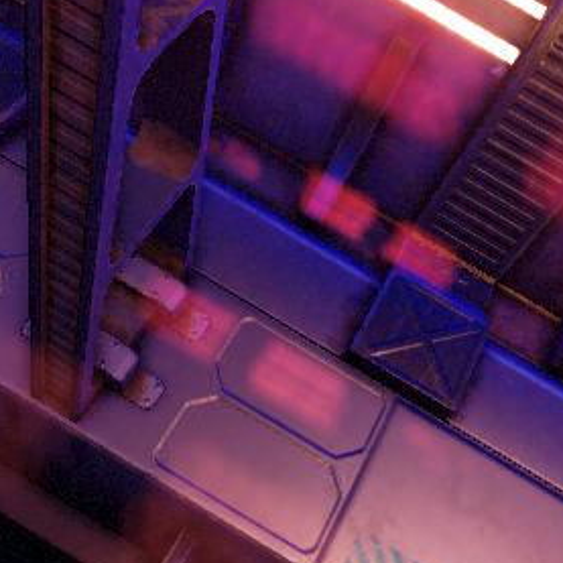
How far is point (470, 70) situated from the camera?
7.43 feet

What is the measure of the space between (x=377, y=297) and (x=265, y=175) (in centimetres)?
78

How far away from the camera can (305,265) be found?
2393mm

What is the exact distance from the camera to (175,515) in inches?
81.8

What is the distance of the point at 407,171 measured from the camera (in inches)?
102

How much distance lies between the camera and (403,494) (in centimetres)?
210

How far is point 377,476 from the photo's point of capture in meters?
2.11

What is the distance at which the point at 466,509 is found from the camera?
6.95 ft

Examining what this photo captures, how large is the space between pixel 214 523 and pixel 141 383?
490mm

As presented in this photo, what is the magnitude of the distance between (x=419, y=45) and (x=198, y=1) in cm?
125

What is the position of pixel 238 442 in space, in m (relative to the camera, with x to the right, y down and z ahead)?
(-0.13, 0.51, 2.09)

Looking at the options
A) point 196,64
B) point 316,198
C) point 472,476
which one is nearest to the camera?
point 196,64

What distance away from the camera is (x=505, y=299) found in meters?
2.69

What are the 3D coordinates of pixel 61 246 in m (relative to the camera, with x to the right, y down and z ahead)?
(-0.47, -0.07, 1.46)

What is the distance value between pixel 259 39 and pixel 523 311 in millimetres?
1541

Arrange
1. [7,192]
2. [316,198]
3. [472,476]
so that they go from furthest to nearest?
[316,198] → [7,192] → [472,476]

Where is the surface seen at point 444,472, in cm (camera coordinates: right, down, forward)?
(55, 65, 216)

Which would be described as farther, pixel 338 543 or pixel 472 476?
pixel 472 476

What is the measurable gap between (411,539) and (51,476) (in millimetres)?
1245

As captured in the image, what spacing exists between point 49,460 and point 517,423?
63.6 inches

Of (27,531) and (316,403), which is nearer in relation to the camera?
(316,403)

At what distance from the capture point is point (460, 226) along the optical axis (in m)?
2.53

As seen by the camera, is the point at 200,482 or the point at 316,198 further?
the point at 316,198
